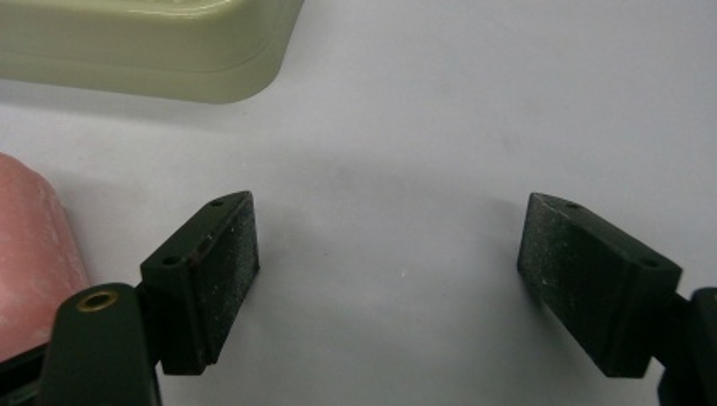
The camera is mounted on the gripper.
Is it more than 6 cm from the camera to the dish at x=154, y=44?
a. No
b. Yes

b.

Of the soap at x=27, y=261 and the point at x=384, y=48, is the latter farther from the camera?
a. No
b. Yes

b.

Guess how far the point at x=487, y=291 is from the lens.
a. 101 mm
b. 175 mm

a.

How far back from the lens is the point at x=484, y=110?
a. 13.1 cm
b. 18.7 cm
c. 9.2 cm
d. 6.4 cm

a.

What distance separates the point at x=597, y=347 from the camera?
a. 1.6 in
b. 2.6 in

b.

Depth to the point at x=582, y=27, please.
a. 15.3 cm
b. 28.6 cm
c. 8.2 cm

a.

